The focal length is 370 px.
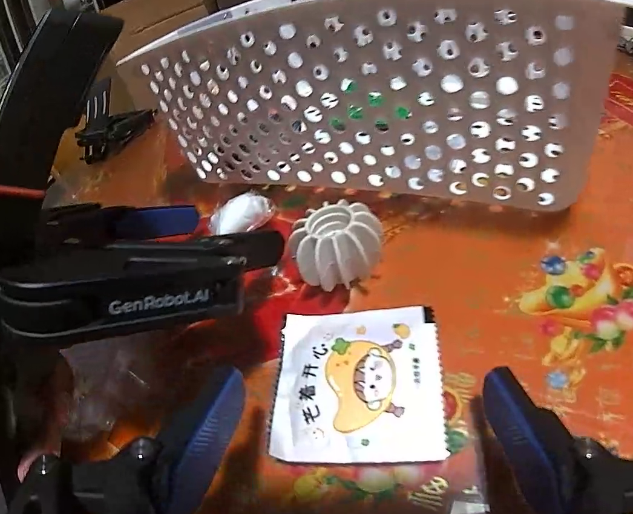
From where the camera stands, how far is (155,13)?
462 mm

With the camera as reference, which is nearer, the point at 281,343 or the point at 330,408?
the point at 330,408

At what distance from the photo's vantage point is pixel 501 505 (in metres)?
0.094

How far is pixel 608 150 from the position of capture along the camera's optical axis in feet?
0.671

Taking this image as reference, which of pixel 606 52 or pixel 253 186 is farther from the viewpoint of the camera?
pixel 253 186

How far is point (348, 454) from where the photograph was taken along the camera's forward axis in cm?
11.6

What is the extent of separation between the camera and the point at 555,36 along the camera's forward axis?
3.84 inches

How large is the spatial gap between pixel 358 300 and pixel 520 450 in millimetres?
108

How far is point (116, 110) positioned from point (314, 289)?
530mm

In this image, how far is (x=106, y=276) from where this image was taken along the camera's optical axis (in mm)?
98

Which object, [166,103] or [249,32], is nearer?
[249,32]

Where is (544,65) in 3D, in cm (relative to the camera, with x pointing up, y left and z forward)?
(7.5, -8.4, 10.9)

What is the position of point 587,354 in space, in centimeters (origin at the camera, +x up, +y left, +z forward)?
(-4.0, -11.0, 11.9)

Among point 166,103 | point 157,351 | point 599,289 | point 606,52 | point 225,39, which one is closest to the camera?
point 606,52

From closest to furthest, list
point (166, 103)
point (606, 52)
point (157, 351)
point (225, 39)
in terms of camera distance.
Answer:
point (606, 52) → point (225, 39) → point (157, 351) → point (166, 103)

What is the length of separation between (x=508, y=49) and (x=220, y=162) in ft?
0.630

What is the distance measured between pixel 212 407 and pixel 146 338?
124 mm

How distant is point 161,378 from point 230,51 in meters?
0.166

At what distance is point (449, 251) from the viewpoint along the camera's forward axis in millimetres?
179

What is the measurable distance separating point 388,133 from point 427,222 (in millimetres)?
57

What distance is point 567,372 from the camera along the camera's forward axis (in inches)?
4.64

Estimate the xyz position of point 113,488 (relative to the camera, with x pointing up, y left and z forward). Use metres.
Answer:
(-0.047, 0.044, 0.058)

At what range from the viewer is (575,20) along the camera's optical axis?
0.290 feet
